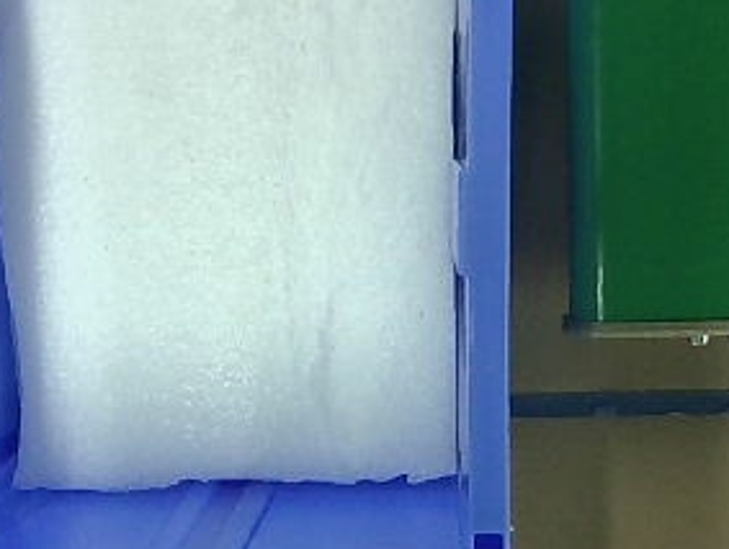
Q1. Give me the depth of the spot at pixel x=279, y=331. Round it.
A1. about 44 centimetres

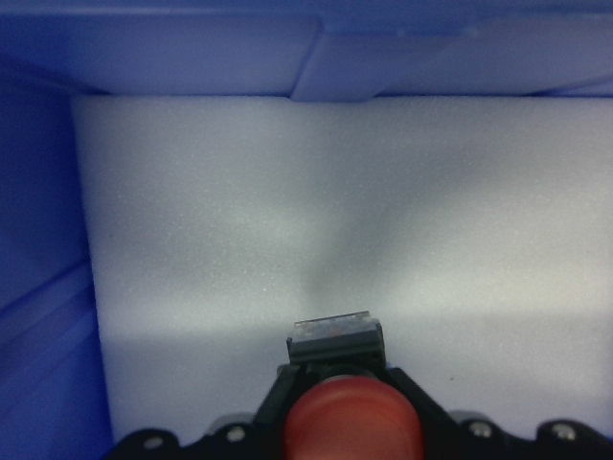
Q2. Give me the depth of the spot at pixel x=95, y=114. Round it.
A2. about 19 centimetres

